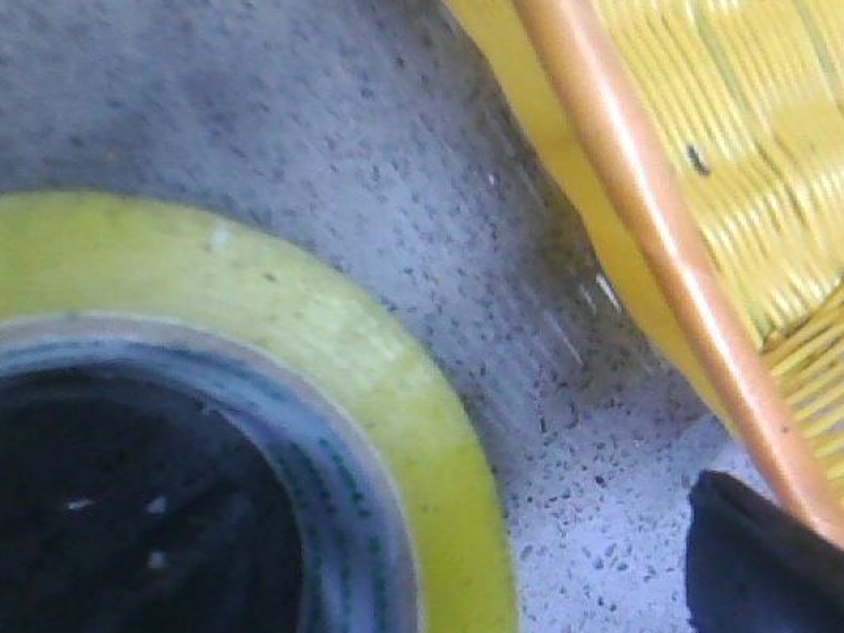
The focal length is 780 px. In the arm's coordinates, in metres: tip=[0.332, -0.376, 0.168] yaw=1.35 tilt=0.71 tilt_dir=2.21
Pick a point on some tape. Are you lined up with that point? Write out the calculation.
Tape: pixel (84, 259)
Where the gripper would land if it went straight down: (466, 568)
Error right in the image ~ -0.056 m
Error up in the image ~ 0.038 m
Image right, in the arm's axes = (cos(yaw), sin(yaw)) = (cos(1.35), sin(1.35)) = (0.219, 0.976)
Image up, in the arm's axes = (-sin(yaw), cos(yaw)) = (-0.976, 0.219)
Move = error right * image right + error up * image up = -0.056 * (0.219, 0.976) + 0.038 * (-0.976, 0.219) = (-0.049, -0.046) m
Target = tip + move = (0.332, -0.376) + (-0.049, -0.046) = (0.283, -0.422) m
Distance to move = sqrt((-0.049)**2 + (-0.046)**2) = 0.067 m
Lined up (within 0.02 m)? 0.067 >= 0.02, so no
